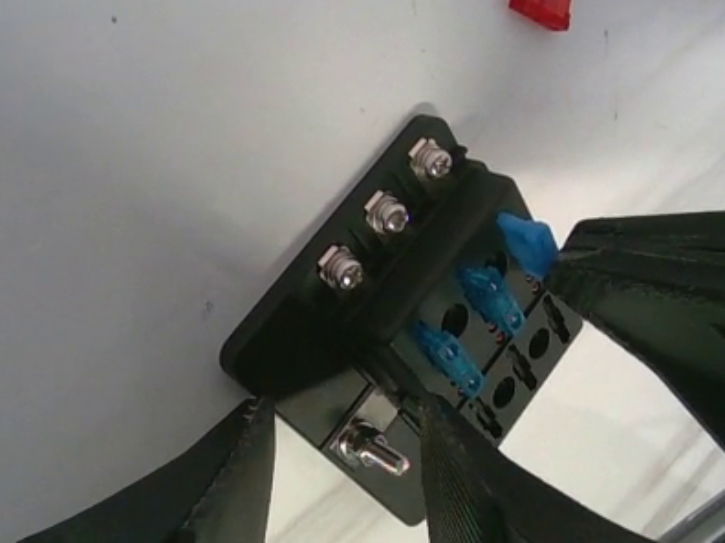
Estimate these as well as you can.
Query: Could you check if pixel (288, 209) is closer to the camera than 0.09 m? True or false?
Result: false
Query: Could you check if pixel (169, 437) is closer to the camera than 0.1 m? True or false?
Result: false
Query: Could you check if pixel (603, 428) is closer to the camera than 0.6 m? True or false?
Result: true
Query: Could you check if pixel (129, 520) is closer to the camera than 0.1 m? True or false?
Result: true
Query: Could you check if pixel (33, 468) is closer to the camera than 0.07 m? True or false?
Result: false
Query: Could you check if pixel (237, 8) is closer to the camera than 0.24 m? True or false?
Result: true
